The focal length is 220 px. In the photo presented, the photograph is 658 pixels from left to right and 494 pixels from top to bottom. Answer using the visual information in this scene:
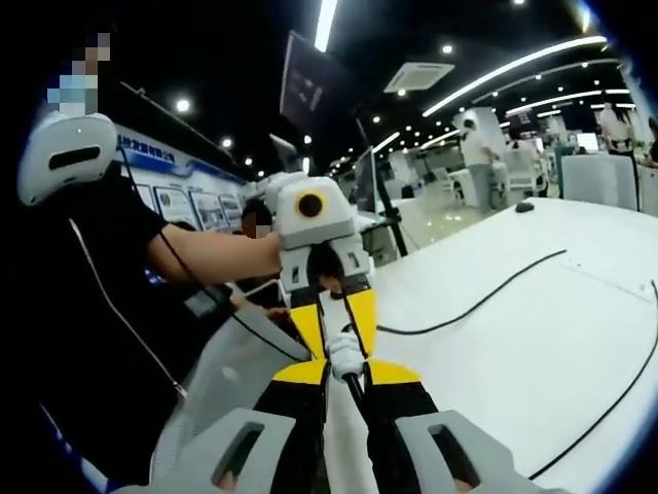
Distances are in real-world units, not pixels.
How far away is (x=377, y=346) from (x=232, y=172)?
4.727 metres

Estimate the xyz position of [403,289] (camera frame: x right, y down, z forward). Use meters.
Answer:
(0.167, 0.086, 0.527)

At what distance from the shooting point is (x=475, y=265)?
48.3cm

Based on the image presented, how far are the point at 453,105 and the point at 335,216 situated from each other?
6.447 meters

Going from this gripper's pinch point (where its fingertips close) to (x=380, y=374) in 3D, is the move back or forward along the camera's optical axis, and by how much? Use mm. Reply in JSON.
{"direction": "back", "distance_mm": 37}

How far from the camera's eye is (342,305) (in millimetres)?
572

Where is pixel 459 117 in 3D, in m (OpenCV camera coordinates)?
(3.279, -3.700, 4.309)

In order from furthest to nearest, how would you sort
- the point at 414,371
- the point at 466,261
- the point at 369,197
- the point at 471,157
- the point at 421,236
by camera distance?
1. the point at 471,157
2. the point at 421,236
3. the point at 369,197
4. the point at 466,261
5. the point at 414,371

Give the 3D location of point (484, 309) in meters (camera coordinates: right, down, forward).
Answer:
(0.272, 0.099, 0.326)

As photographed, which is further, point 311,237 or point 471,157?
point 471,157

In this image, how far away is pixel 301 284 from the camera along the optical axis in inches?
7.33

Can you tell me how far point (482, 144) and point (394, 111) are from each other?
2622 mm

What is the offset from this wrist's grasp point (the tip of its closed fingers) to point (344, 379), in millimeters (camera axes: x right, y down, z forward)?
(0, 6, -20)

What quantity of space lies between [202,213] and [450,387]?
311.8 centimetres

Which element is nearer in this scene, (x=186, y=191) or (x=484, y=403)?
(x=484, y=403)

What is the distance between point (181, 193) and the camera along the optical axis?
2129 mm

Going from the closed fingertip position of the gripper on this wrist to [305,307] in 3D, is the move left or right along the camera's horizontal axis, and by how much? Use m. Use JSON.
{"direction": "left", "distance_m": 0.028}

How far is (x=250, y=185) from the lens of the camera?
4.535 m

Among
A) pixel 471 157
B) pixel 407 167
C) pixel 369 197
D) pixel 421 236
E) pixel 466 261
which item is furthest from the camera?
pixel 407 167

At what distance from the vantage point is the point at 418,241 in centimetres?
221.2

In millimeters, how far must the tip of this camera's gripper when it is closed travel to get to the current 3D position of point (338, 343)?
9

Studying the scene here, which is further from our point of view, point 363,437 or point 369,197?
point 369,197

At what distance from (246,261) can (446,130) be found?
636.7 centimetres

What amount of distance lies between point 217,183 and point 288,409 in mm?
4037

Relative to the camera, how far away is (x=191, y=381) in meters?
0.193

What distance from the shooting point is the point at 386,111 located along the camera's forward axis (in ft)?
14.149

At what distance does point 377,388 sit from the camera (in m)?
0.077
